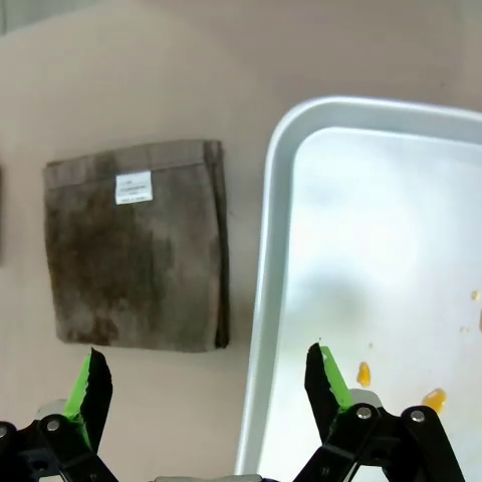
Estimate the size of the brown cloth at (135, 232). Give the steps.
Physical span ≈ 16.2 cm
Endpoints: (132, 147), (141, 348)
Span in the image = √((141 − 132)² + (348 − 147)²) = 201 px
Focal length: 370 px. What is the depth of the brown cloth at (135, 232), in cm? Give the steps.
Distance from the camera = focal length × physical span ÷ span in the image = 370 × 16.2 ÷ 201 = 29.8 cm
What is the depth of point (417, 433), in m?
0.074
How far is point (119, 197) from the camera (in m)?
0.285
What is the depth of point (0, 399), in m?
0.372
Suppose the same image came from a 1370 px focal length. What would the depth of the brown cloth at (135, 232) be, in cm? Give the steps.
Distance from the camera = focal length × physical span ÷ span in the image = 1370 × 16.2 ÷ 201 = 110.4 cm
